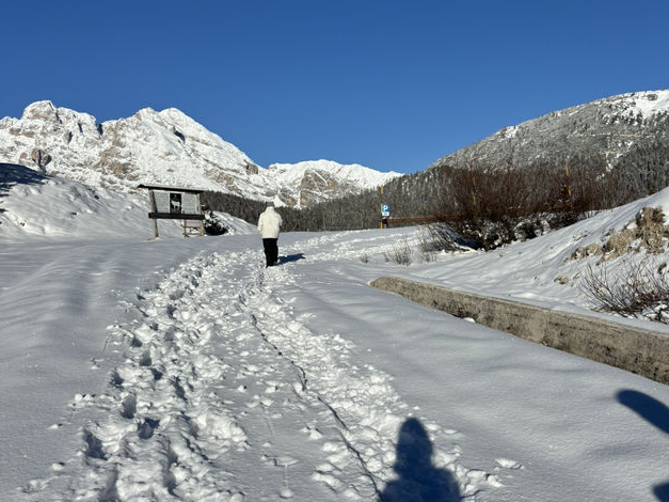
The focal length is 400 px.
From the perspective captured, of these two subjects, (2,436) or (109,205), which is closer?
(2,436)

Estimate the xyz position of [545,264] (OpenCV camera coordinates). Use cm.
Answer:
(386, 25, 730)

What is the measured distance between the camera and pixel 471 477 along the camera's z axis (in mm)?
2072

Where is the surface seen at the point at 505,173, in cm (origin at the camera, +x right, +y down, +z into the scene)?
(433, -196, 1016)

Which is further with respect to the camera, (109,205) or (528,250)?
(109,205)

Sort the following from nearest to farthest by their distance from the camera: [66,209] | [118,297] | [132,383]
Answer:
[132,383] < [118,297] < [66,209]

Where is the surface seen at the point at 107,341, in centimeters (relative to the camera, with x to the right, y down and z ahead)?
(-221, 88, 391)

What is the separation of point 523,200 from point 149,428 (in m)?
9.75

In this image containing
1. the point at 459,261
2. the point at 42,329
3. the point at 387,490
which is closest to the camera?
the point at 387,490

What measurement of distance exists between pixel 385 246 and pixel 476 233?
193 inches

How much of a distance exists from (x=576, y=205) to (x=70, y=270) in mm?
11238

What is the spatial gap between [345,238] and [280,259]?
25.3ft

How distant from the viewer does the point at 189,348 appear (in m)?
4.02

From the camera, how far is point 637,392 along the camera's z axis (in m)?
2.63

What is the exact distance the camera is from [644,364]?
2.99m

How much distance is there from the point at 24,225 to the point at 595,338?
79.3ft

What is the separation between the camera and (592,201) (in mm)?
10215

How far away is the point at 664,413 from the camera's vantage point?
7.88ft

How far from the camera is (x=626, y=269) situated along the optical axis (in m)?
5.51

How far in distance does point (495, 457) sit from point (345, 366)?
158cm

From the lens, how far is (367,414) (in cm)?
277

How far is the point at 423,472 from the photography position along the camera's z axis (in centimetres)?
215

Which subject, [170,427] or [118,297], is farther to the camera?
[118,297]
